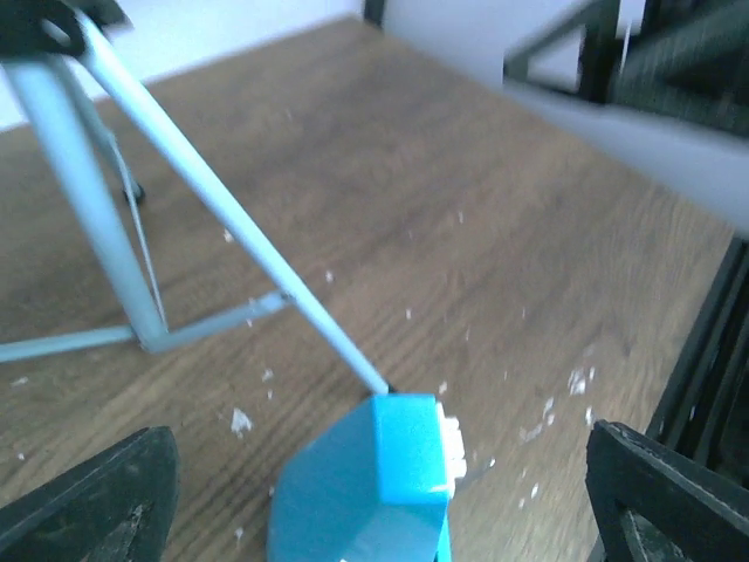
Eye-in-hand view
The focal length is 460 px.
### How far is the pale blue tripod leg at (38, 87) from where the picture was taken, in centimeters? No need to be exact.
18 cm

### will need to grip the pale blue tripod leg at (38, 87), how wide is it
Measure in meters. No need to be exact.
0.02 m

